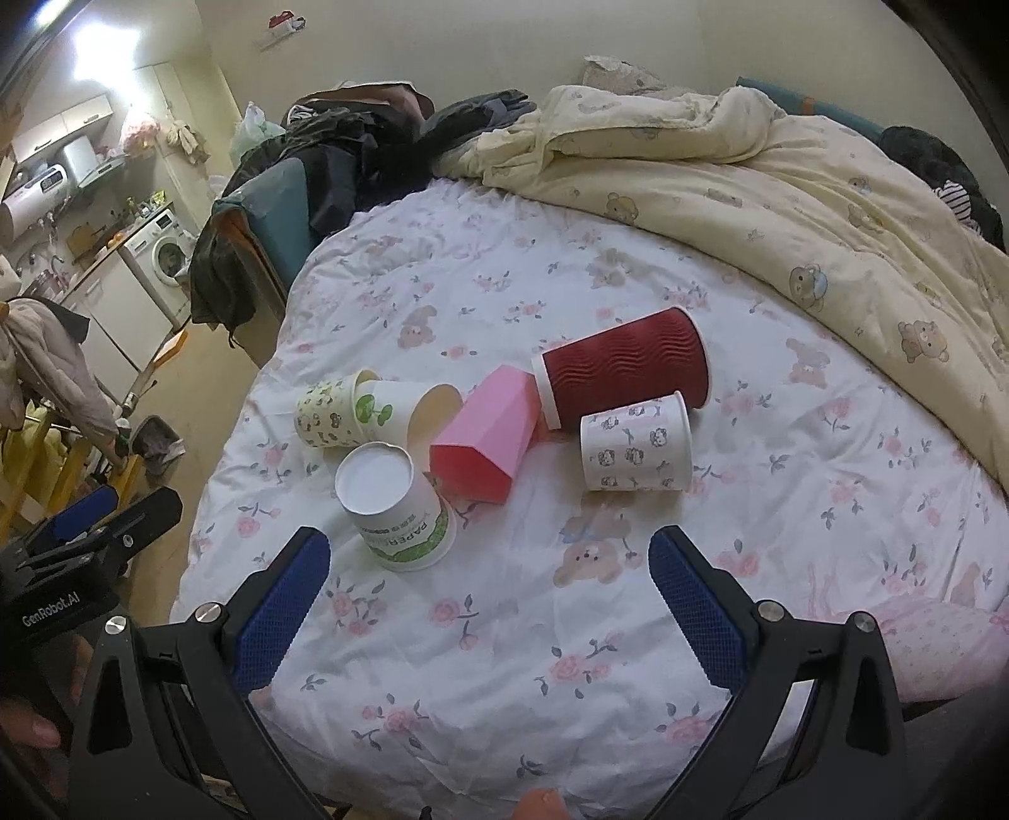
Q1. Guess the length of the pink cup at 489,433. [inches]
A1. 4.4 in.

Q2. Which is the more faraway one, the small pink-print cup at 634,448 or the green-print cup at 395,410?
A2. The green-print cup.

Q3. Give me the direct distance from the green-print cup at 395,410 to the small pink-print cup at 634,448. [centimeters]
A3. 16.9 cm.

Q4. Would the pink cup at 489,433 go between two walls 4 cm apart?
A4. No.

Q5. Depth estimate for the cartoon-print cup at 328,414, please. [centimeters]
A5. 30.2 cm.

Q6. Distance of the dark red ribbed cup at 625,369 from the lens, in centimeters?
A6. 26.2 cm.

